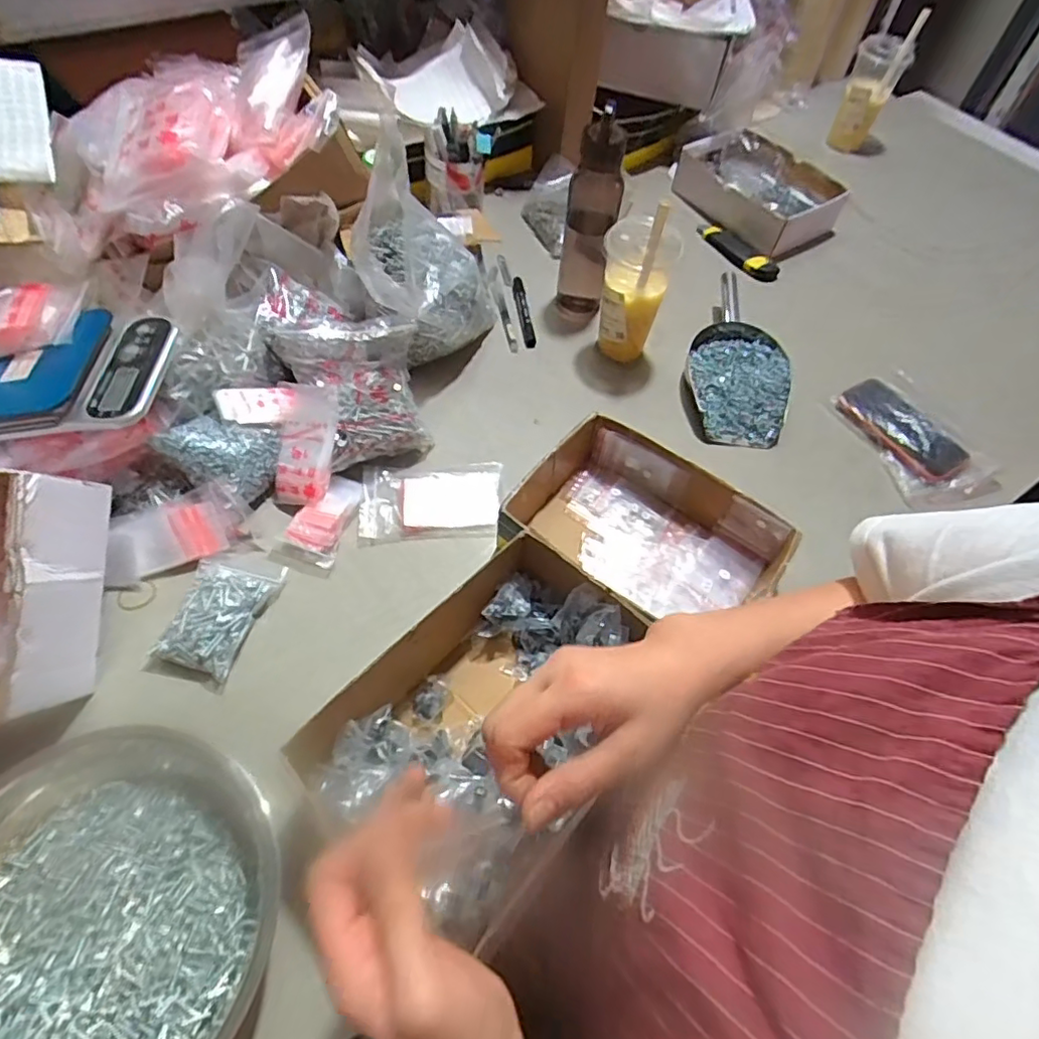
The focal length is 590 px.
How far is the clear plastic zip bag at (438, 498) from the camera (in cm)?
65.4
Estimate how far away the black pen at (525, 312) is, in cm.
83.4
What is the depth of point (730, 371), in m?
0.75
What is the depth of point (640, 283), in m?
0.69
